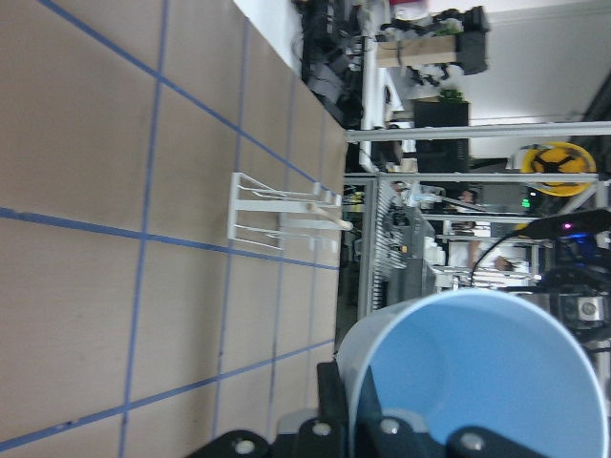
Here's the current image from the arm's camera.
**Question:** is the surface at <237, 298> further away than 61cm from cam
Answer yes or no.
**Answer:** yes

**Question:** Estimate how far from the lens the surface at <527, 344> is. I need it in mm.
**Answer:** 189mm

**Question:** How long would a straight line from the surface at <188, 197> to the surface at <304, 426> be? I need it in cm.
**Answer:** 66.7cm

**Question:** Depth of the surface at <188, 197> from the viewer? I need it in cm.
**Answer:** 74.6cm

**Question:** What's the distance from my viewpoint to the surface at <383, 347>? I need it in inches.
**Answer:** 8.6in

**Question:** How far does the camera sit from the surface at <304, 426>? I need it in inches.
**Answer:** 4.7in

